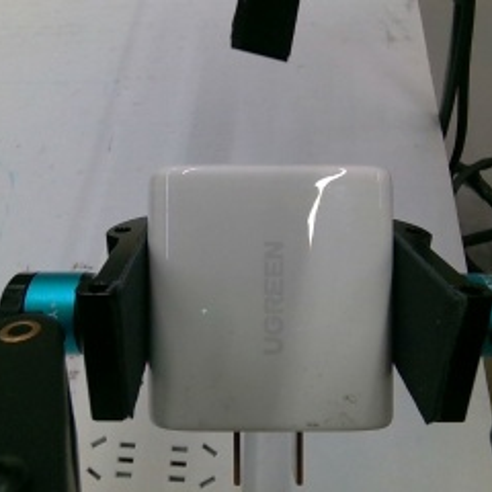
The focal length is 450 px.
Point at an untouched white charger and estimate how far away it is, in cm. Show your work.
Pixel: (269, 234)
Edge pixels: (152, 298), (388, 298)
Span in the image = 388 - 152 = 236 px
Physical span ~ 4.5 cm
Depth = focal length * physical span / span in the image = 450 * 4.5 / 236 = 8.6 cm
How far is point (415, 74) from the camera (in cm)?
33.6
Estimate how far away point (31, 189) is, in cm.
30.9
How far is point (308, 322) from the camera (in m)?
0.082
